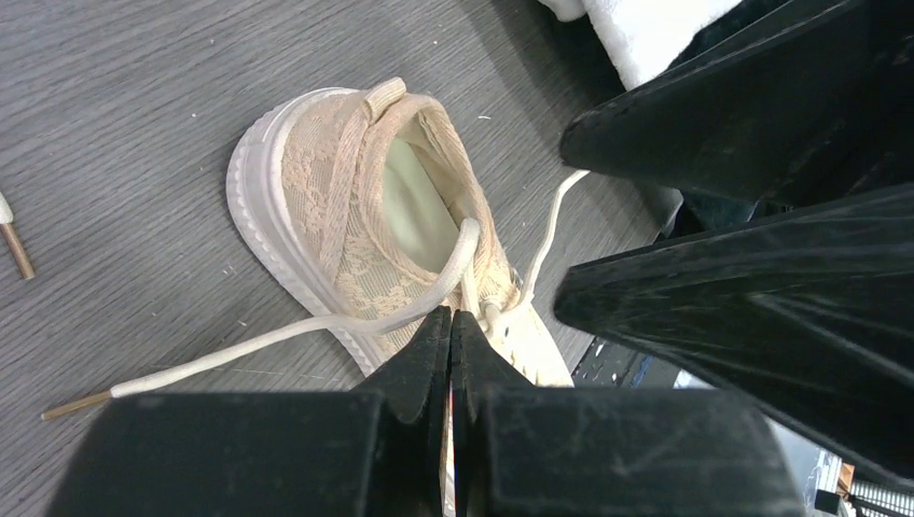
Input: Quick check: fingertips to the shoe at <360, 209>, along the approach axis, how far?
Output: 24 mm
Input: The shoe at <360, 209> sideways from the fingers: how far?
Output: 28 mm to the left
